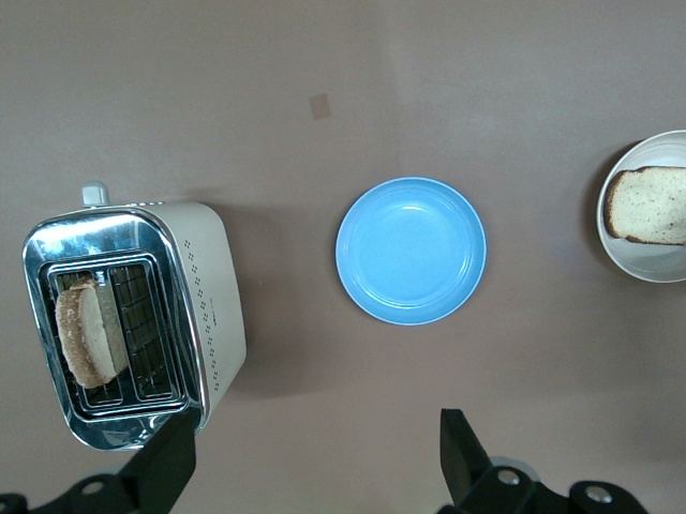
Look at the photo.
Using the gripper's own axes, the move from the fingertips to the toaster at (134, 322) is 21.3 cm to the left, 2.6 cm down and 26.9 cm forward.
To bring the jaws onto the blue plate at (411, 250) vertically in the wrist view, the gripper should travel 4.2 cm up.
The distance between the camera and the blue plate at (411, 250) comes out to 56.6 cm.
